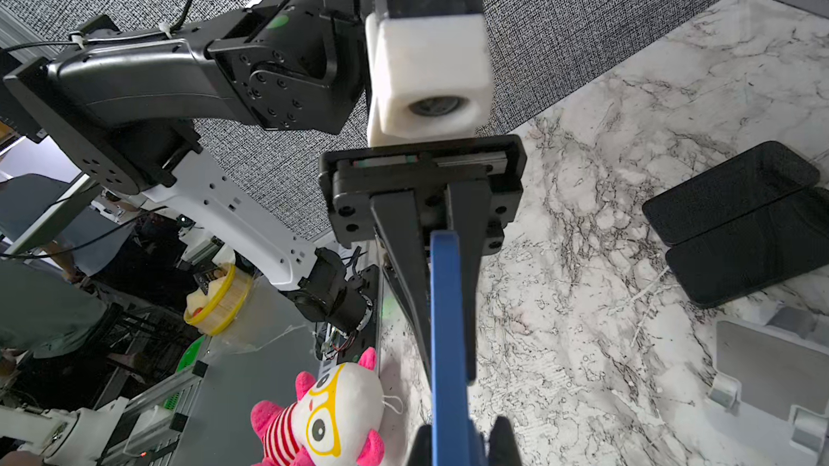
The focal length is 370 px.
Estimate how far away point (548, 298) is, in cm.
44.8
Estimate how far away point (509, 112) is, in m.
0.75
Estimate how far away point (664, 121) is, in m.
0.51
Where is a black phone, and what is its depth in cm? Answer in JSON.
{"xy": [804, 231], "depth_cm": 33.2}
